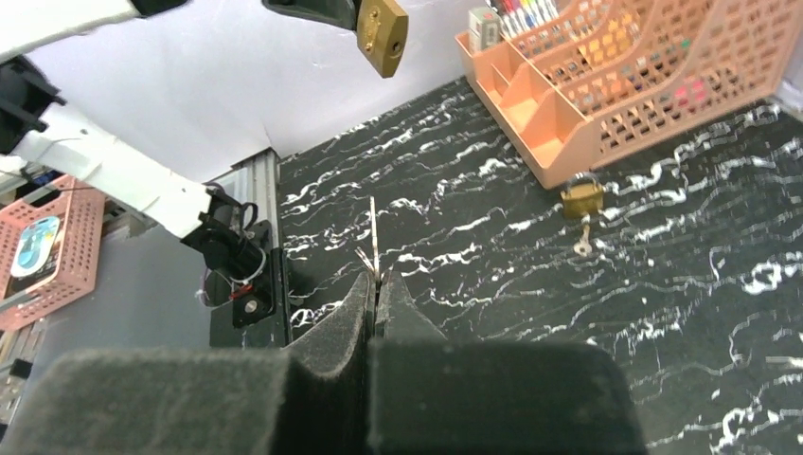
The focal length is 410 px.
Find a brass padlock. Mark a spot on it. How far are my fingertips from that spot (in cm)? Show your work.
Where the fingertips would meet: pixel (380, 280), depth ≈ 14.9 cm
Brass padlock: pixel (583, 190), depth ≈ 49.3 cm
Ahead = object depth - fingertip depth = 49.3 - 14.9 = 34.4 cm
Right of the fingertips ≈ 22.7 cm
Down from the fingertips ≈ -6.8 cm
Straight-line distance = sqrt(ahead^2 + right^2 + down^2) = sqrt(34.4^2 + 22.7^2 + (-6.8)^2) = 41.8 cm
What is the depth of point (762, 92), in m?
0.530
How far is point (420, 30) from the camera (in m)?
0.762
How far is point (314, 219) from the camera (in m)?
0.692
